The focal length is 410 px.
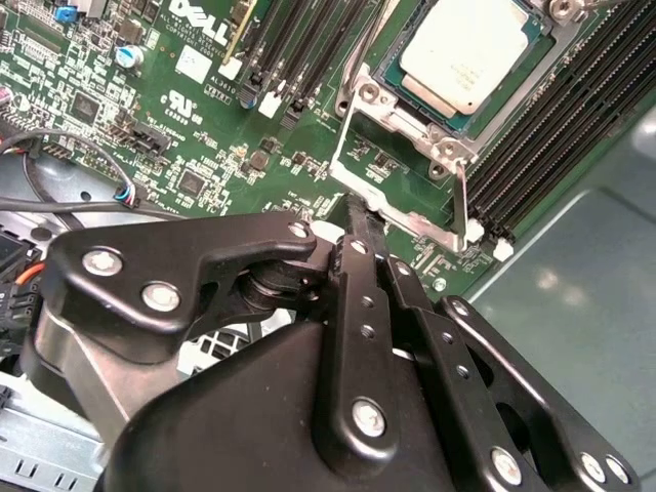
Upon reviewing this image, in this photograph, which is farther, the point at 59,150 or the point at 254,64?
the point at 59,150

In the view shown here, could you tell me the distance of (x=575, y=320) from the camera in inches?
6.68

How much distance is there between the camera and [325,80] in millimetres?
182

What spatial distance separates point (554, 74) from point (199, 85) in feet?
0.52

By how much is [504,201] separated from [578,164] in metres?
0.04

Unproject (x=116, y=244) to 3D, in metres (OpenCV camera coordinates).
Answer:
(-0.040, 0.000, 0.076)

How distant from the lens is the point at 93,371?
0.211 feet

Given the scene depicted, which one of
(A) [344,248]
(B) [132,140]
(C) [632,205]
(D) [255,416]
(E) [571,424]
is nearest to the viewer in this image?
(D) [255,416]

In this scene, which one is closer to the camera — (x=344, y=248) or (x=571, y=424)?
(x=571, y=424)

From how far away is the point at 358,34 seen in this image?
172 mm

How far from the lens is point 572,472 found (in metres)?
0.08

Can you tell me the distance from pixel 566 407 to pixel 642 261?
0.312ft

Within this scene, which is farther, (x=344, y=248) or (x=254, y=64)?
(x=254, y=64)

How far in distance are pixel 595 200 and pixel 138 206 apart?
223 millimetres

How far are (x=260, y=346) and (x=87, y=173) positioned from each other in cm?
19.2

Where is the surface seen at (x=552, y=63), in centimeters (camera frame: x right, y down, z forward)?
(9.9, -8.0, 17.6)

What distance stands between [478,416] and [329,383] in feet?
0.10

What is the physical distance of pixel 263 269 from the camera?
0.11 metres

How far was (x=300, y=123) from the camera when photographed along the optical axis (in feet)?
0.63

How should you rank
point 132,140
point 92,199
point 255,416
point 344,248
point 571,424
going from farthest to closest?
point 92,199, point 132,140, point 344,248, point 571,424, point 255,416

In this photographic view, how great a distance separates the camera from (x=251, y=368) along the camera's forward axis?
2.74 inches

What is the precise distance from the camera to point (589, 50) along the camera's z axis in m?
0.17

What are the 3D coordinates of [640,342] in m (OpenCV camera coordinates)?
(0.117, 0.037, 0.150)
